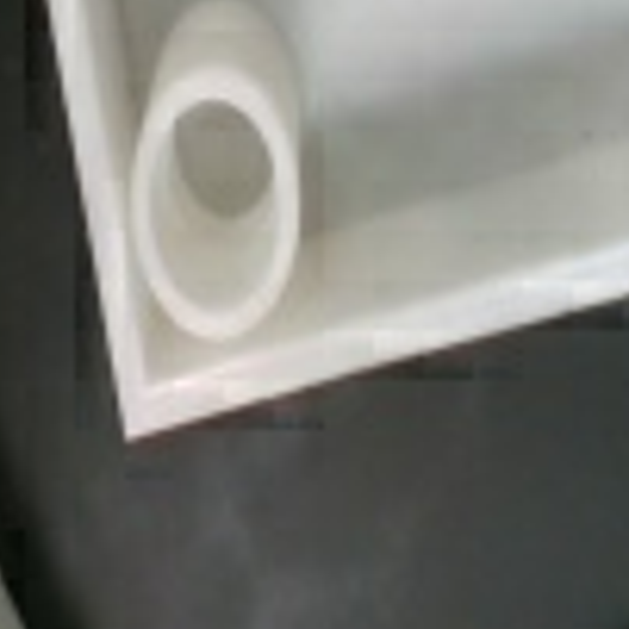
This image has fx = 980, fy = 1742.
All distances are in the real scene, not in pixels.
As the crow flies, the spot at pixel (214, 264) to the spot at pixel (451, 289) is 2in.
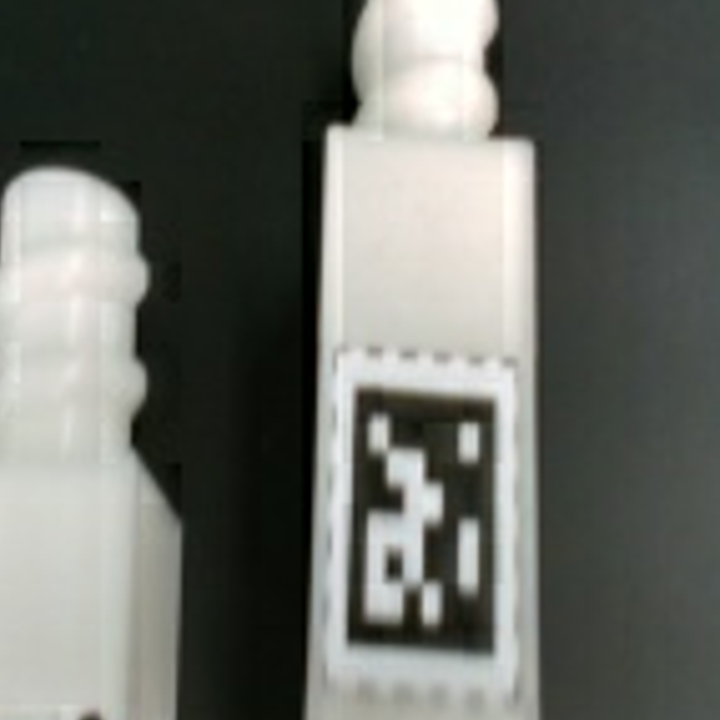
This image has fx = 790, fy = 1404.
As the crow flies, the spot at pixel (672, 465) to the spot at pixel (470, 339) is 2in.
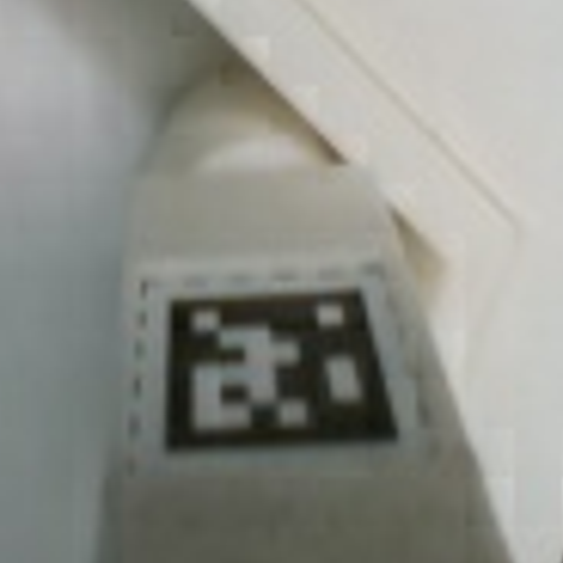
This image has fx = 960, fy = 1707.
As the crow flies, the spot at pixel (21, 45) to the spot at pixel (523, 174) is 3in.
